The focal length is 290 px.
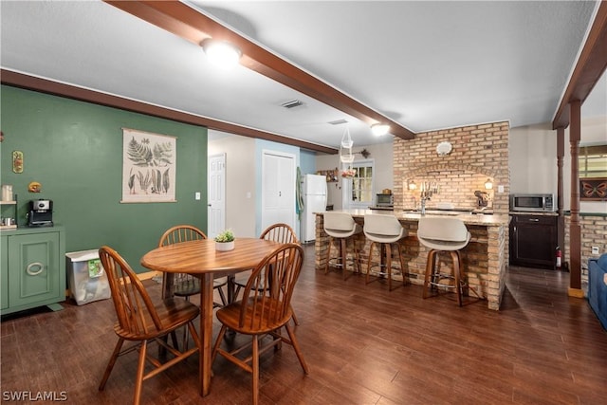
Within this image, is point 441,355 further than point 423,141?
No

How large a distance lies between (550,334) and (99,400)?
11.1 ft

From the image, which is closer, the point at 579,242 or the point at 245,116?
the point at 579,242

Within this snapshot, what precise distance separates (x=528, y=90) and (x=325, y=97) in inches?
97.5

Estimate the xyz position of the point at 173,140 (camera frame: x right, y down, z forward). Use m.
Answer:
(-1.96, -0.93, 4.34)

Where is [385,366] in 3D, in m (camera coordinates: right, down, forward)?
(0.57, 1.14, 2.01)

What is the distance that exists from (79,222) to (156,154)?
4.26 feet

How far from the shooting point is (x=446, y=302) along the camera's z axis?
3.18m

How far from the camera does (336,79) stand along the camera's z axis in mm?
3105

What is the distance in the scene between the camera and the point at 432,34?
2275 millimetres

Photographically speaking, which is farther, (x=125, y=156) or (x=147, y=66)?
(x=125, y=156)

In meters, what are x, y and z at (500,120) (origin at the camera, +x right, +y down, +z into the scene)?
(3.29, -1.36, 4.84)

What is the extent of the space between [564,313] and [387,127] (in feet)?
9.95

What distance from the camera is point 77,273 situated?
3111 millimetres

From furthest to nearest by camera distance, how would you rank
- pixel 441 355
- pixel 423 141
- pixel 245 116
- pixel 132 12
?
pixel 423 141 > pixel 245 116 > pixel 441 355 > pixel 132 12

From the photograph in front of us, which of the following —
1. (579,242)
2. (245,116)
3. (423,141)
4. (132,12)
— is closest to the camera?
(132,12)

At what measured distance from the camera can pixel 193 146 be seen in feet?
15.2

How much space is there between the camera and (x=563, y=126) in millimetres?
4652

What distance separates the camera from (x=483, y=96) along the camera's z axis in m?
3.67

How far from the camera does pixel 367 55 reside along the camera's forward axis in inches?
103

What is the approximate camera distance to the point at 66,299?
3277 mm

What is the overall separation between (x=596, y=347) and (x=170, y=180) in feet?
16.3

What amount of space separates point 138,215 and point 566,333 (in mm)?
4874
